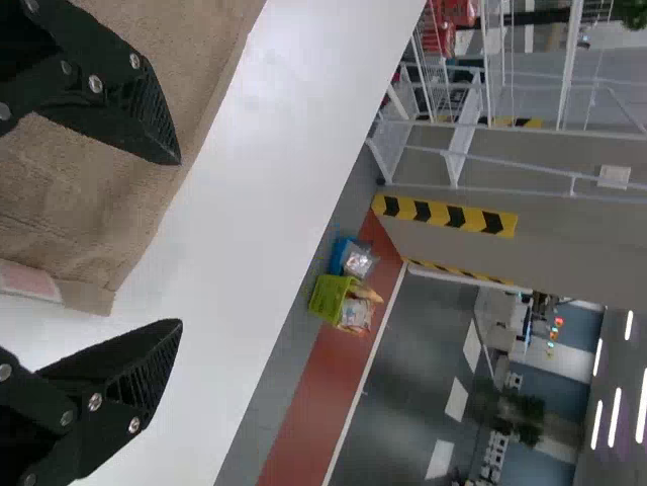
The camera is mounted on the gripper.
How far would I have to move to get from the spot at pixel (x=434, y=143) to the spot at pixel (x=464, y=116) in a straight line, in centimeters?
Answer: The distance is about 39 centimeters.
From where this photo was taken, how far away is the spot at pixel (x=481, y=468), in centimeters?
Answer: I'd say 1236 centimeters.
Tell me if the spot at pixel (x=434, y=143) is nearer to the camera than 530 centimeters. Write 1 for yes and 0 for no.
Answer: 1
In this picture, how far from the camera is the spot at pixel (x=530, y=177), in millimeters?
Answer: Maybe 2075 millimeters.
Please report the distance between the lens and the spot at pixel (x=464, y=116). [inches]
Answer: Roughly 79 inches.
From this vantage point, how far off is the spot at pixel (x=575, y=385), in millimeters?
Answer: About 11870 millimeters from the camera.
